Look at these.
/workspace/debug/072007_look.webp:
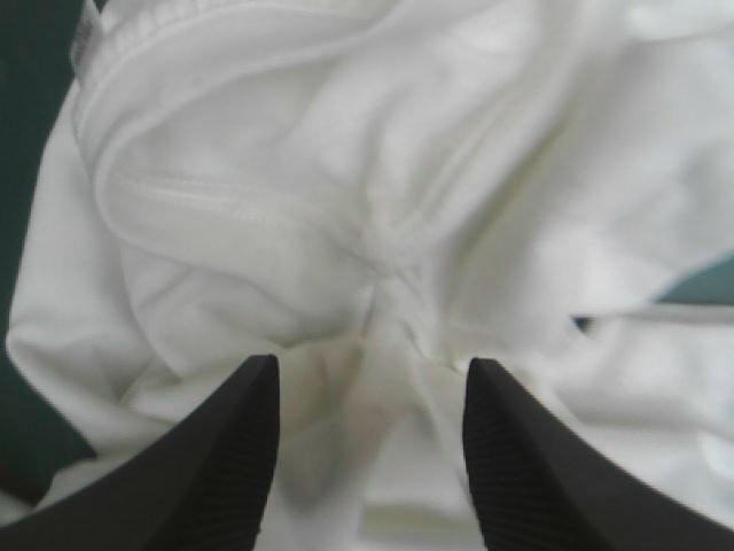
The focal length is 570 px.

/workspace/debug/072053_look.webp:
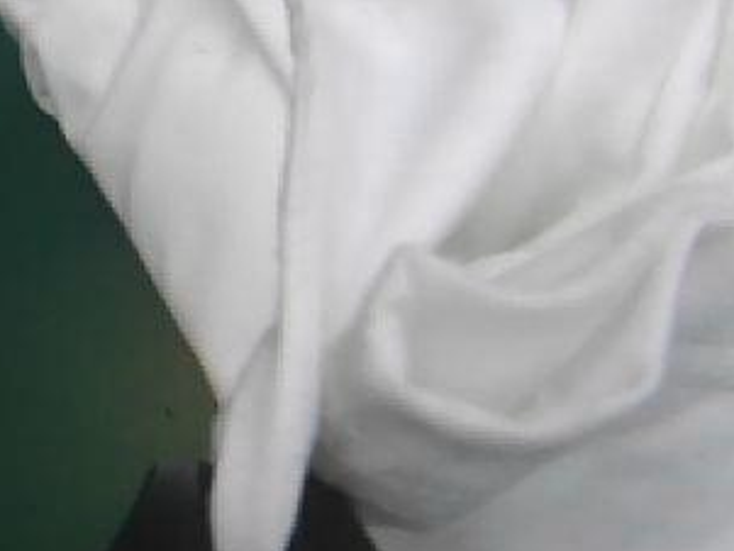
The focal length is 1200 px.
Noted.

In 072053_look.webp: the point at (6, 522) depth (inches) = 14.1
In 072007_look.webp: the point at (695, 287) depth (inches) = 6.2
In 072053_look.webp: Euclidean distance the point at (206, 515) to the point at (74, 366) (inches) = 10.8
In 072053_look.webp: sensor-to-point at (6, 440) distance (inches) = 14.5
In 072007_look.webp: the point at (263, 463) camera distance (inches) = 4.2
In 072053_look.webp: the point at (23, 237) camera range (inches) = 15.4
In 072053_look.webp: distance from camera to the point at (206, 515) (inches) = 4.1
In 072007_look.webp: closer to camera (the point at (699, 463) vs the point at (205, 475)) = point at (205, 475)
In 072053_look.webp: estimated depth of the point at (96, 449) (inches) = 14.1
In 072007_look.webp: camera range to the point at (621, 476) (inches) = 3.0
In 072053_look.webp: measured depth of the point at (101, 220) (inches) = 15.1
